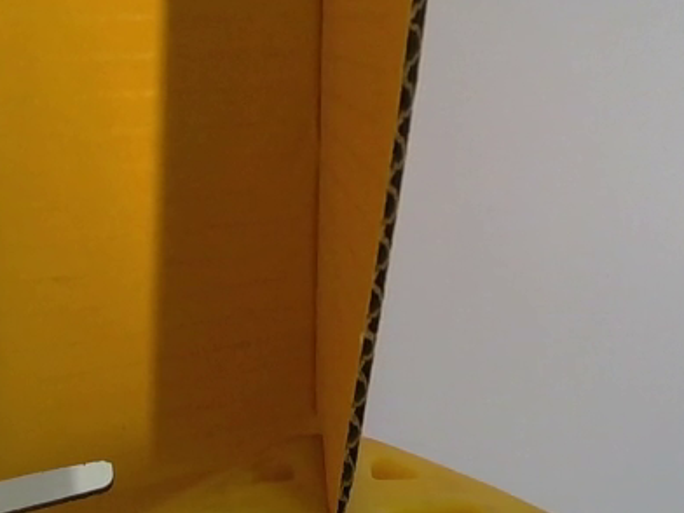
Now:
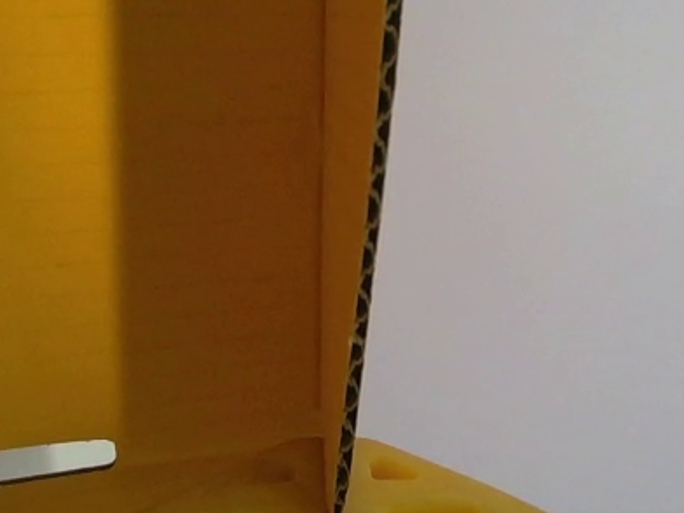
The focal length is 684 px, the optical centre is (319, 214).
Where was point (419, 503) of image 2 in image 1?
on the gripper
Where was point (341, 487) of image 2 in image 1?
on the gripper
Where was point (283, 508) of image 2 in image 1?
on the gripper
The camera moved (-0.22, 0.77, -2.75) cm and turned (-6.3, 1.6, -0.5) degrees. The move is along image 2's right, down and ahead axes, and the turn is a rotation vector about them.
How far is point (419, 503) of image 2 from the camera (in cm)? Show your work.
Match in image 1: it moves with the camera, so can't triangulate
Depth ≈ 7.3 cm
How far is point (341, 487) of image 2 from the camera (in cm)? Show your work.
Match in image 1: it moves with the camera, so can't triangulate
Depth ≈ 7.4 cm
